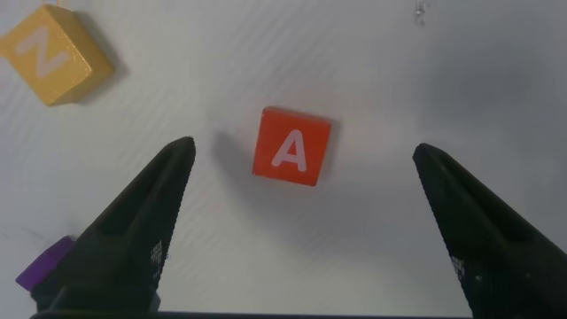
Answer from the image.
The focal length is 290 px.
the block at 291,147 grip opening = 1.2 in
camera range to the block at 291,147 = 4.9 in
